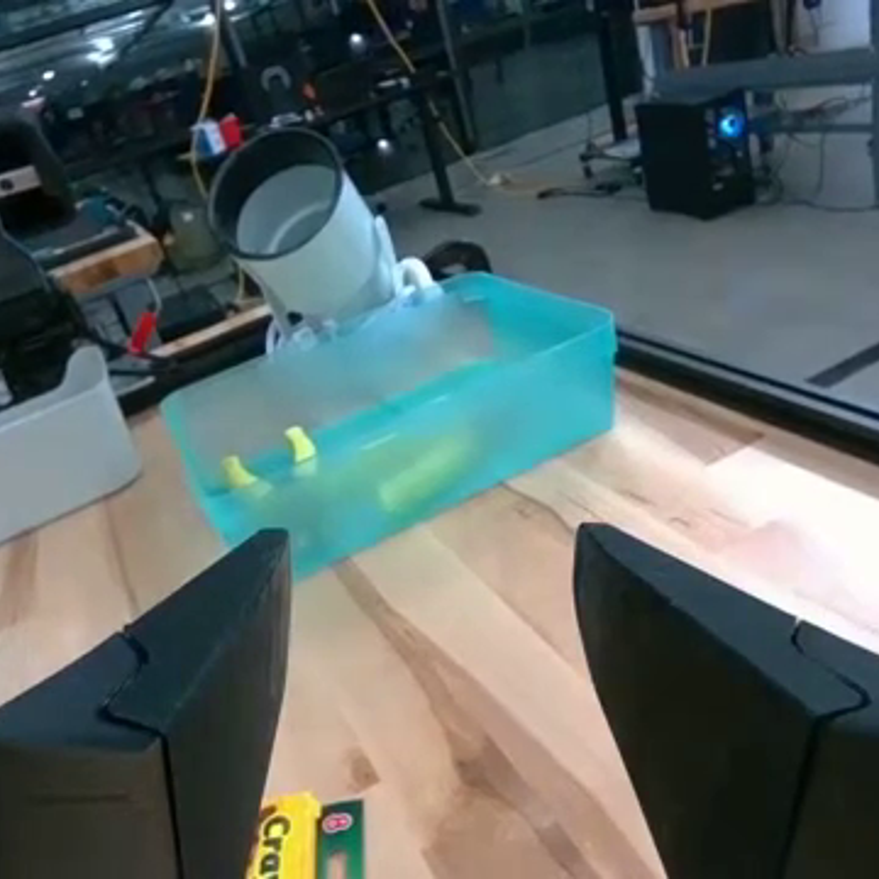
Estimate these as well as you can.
- How much distance separates the camera from the teal tray seen at (460, 411)? Report lengths in cm. Tell me briefly.
- 42.3cm from the camera.
- Would lining up on the teal tray seen at (460, 411) mean heading right? Answer yes or no.
- yes
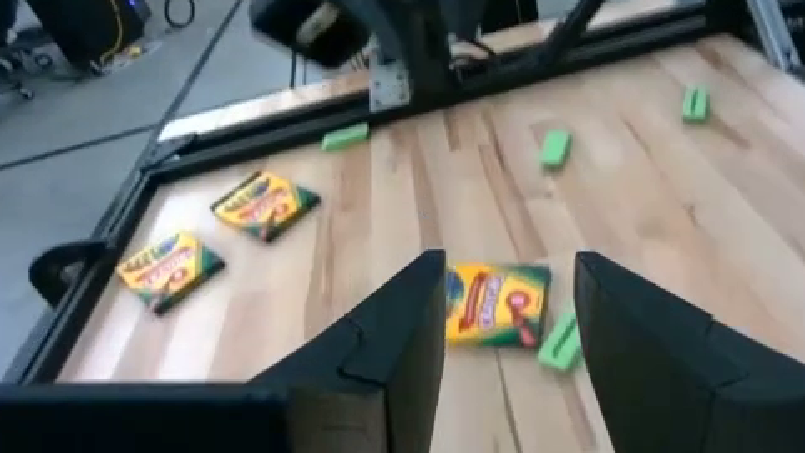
- How much distance separates the camera from the yellow-orange crayon box seen at (498, 295)? Report lengths in cm. Tell me briefly.
- 39.8cm from the camera.
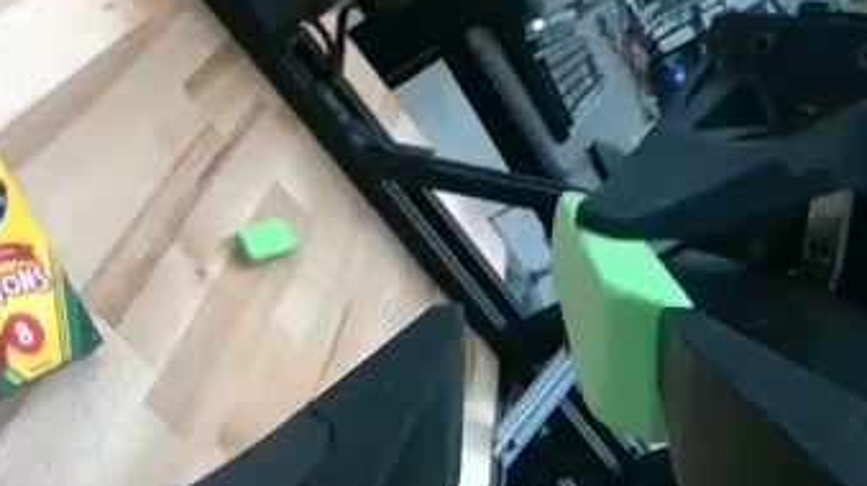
- How much distance separates the camera from the green block seen at (615, 285)? Report lengths in cm. Tell me briefly.
- 11.4cm from the camera.
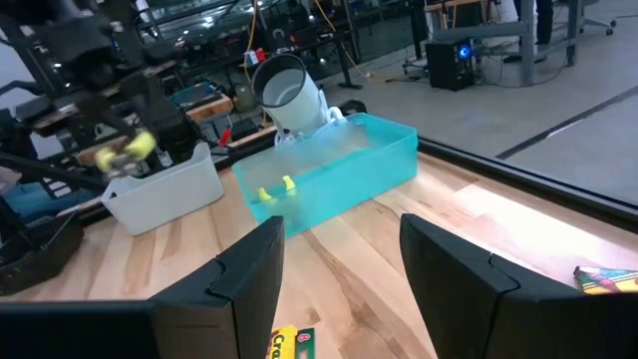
- How much distance separates the camera from the teal tray seen at (344, 179)? Report lengths in cm. Tell me briefly.
- 42.3cm from the camera.
